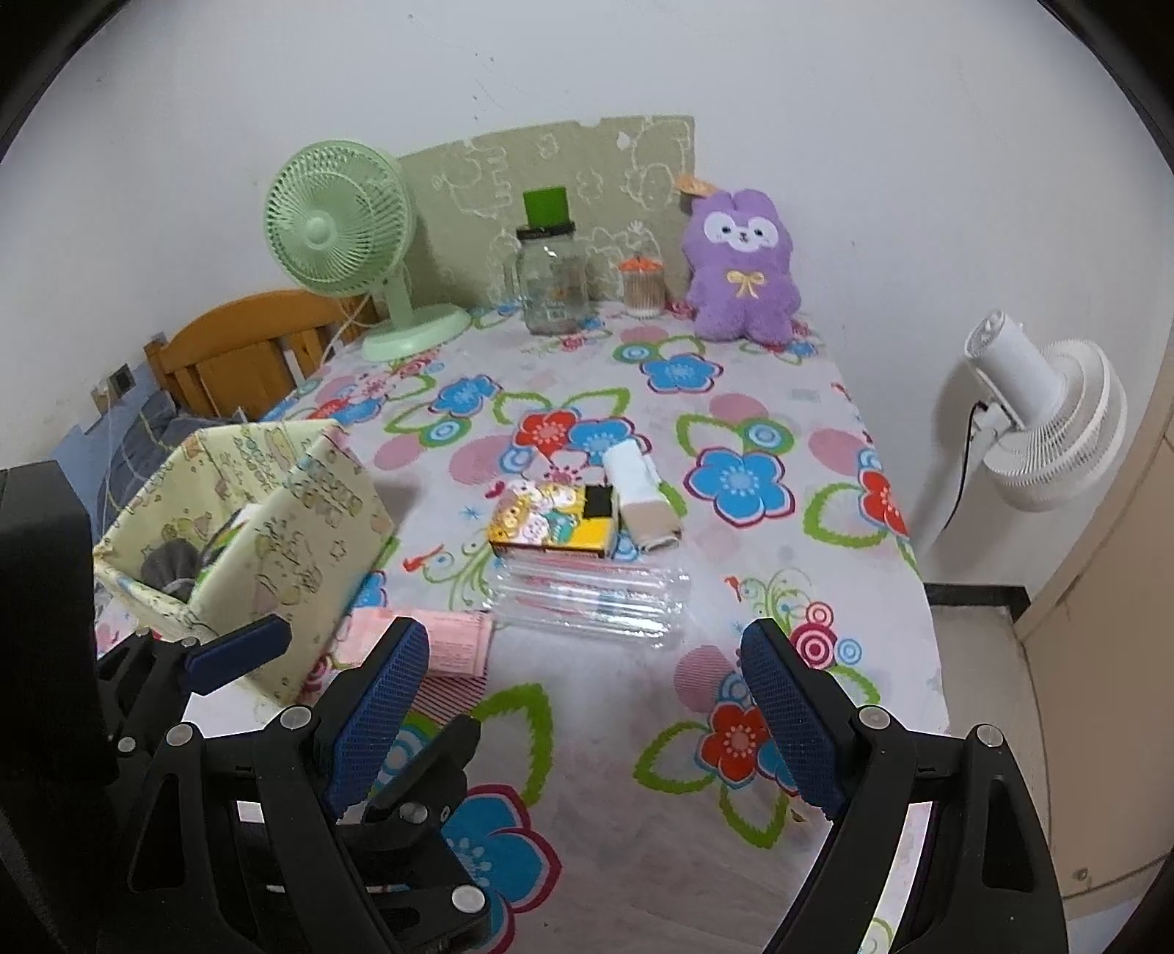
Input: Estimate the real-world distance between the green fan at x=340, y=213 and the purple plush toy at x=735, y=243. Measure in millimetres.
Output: 456 millimetres
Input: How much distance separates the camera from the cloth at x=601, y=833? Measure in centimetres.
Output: 15.7 centimetres
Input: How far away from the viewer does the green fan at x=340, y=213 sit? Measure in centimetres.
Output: 37.9 centimetres
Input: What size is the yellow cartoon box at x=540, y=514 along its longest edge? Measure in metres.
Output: 0.075 metres
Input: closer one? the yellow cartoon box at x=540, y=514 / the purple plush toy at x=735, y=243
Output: the yellow cartoon box
